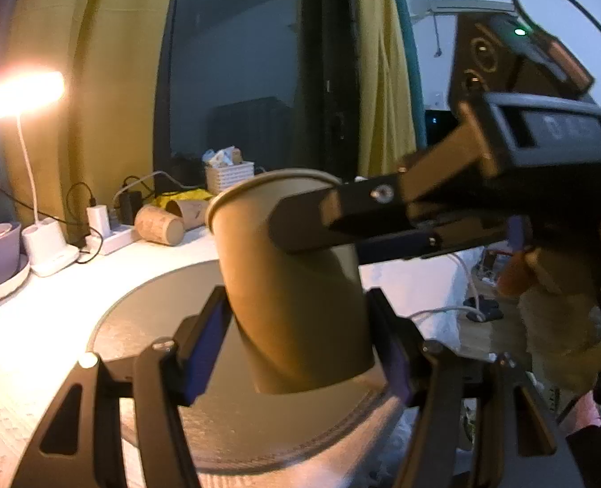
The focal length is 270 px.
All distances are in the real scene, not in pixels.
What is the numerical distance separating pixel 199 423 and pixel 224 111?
824 millimetres

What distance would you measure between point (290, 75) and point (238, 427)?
50.15 inches

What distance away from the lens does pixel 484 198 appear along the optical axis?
5.5 centimetres

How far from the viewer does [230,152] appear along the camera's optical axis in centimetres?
62.0

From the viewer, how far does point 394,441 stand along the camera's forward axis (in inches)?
5.67

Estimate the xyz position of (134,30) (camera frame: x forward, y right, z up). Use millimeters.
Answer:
(341, -336, 422)

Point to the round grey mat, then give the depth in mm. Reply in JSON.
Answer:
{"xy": [156, 329], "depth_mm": 241}

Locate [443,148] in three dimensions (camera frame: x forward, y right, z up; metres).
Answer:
(0.052, 0.032, 0.021)

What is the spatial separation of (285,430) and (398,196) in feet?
0.536

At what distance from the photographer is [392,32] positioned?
0.970 m

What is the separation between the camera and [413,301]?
29.1 centimetres

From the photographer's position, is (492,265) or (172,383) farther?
(492,265)

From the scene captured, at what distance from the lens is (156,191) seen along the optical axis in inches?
22.52

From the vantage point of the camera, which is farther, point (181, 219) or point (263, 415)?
point (181, 219)

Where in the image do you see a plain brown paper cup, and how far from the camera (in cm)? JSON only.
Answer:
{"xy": [292, 283], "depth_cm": 9.0}

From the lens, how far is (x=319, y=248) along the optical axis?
8.4 cm

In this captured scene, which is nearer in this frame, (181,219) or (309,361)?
(309,361)

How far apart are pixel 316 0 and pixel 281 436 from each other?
1520 millimetres

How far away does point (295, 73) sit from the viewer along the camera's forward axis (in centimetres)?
109.7
